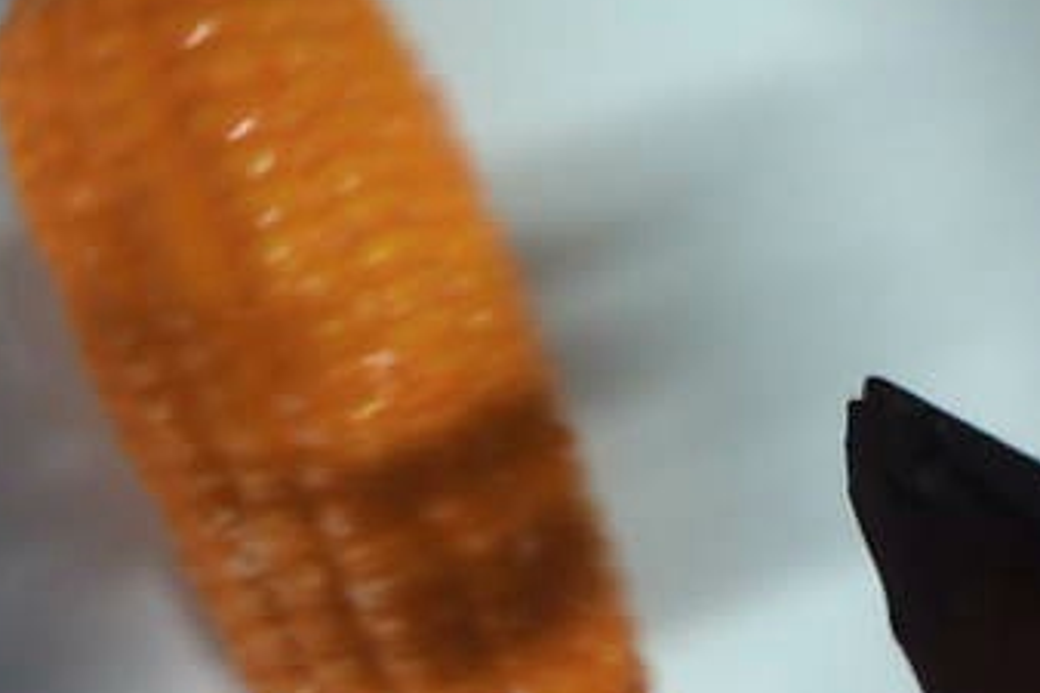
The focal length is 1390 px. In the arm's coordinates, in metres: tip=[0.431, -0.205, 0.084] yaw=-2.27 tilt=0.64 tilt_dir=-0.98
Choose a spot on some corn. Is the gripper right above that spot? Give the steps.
Corn: at (333, 392)
Going straight down, the gripper lands at: (375, 444)
Offset right in the image ≈ -0.005 m
Offset up in the image ≈ 0.006 m
Image right, in the arm's axes = (cos(yaw), sin(yaw)) = (cos(-2.27), sin(-2.27)) = (-0.644, -0.765)
Image up, in the arm's axes = (-sin(yaw), cos(yaw)) = (0.765, -0.644)
Move = offset right · image right + offset up · image up = -0.005 · (-0.644, -0.765) + 0.006 · (0.765, -0.644) = (0.008, 0.000) m
New position = tip + move = (0.431, -0.205) + (0.008, 0.000) = (0.439, -0.205) m
Distance to move = √(0.008² + 0.000²) = 0.008 m
Lined up (within 0.02 m)? 0.008 < 0.02, so yes
